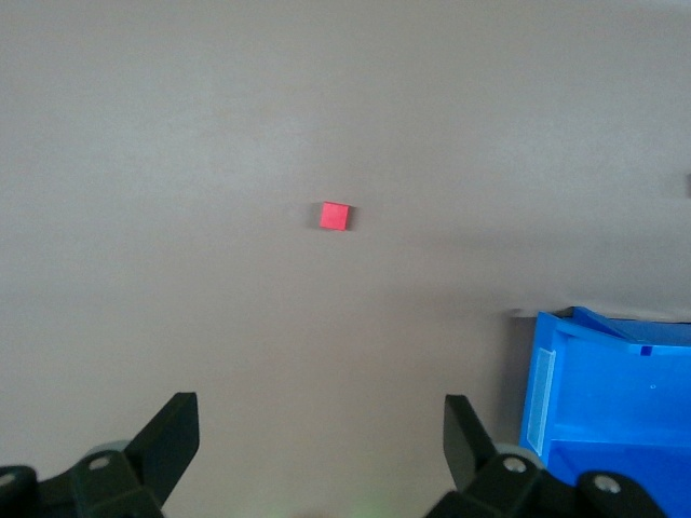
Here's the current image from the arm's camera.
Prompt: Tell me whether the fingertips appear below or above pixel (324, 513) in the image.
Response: Above.

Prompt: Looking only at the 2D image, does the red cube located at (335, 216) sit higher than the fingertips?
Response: Yes.

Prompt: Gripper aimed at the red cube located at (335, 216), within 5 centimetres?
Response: No.

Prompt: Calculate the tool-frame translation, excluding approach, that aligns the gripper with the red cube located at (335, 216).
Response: 9 millimetres left; 91 millimetres up.

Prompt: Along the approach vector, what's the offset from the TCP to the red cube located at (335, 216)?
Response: 431 millimetres.

